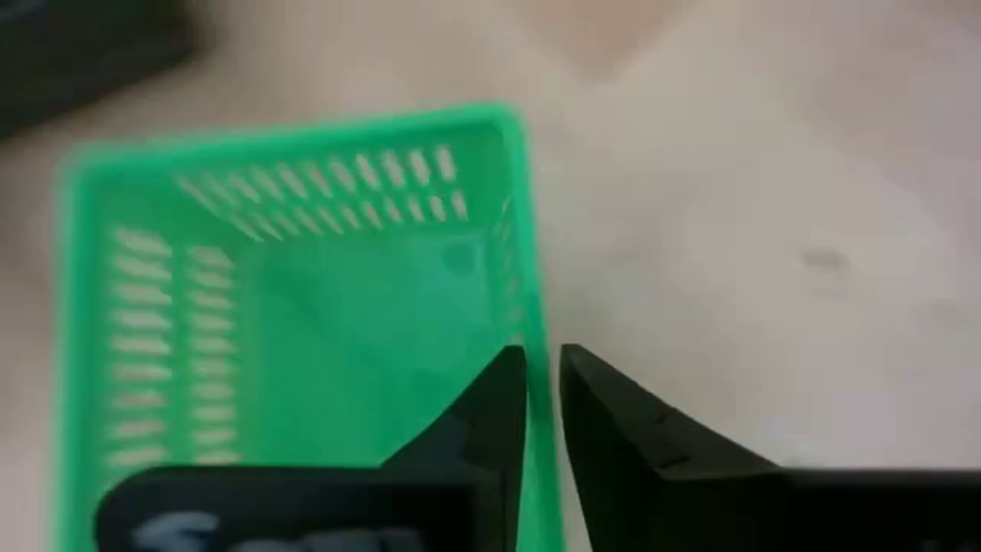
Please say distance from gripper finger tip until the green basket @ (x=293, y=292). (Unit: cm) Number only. 10.5
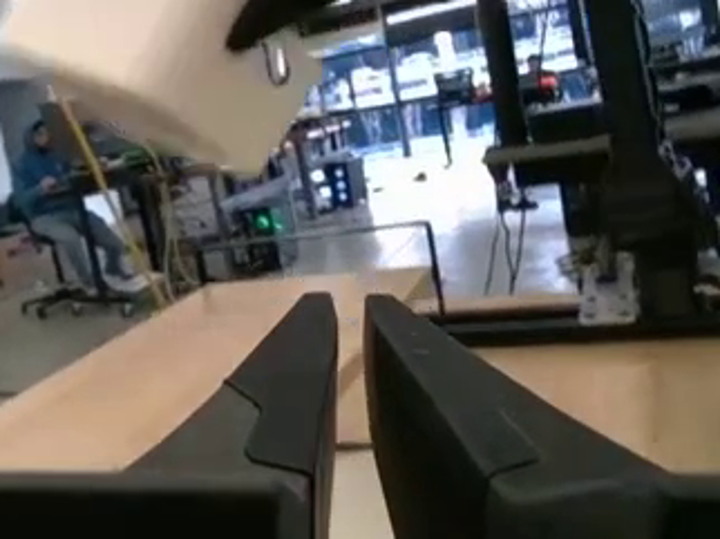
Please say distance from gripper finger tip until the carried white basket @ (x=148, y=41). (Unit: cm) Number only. 29.6
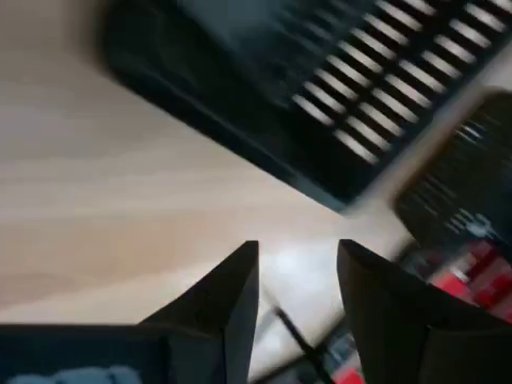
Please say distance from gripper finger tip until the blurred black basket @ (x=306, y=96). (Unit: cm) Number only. 7.1
